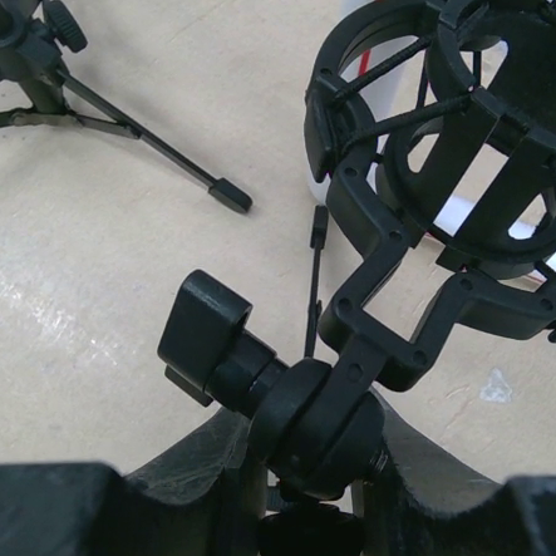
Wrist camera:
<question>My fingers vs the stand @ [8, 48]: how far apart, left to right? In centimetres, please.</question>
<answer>left: 12.5 centimetres</answer>
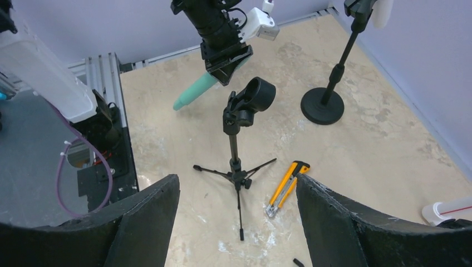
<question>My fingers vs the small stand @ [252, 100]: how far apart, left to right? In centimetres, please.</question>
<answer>right: 1.4 centimetres</answer>
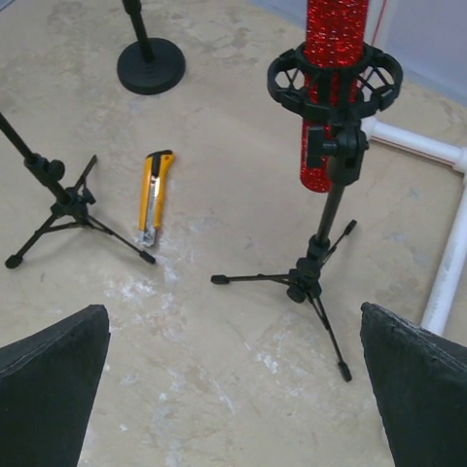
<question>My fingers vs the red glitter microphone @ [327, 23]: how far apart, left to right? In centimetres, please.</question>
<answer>right: 5.7 centimetres</answer>
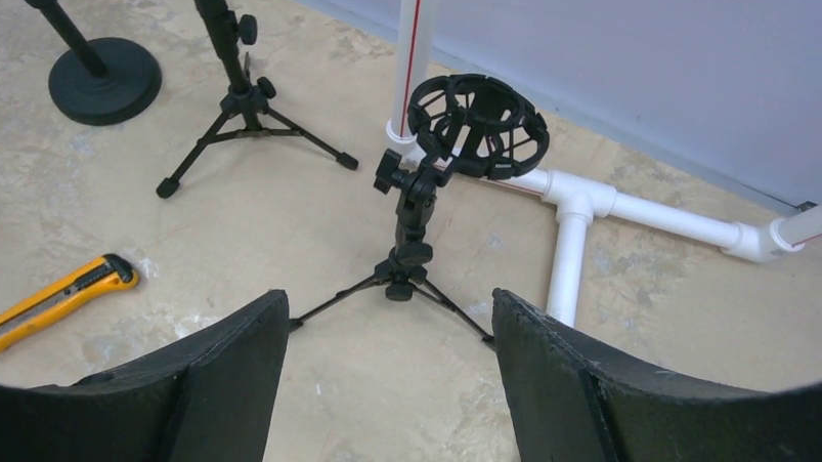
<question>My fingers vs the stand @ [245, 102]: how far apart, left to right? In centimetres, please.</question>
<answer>left: 13.6 centimetres</answer>
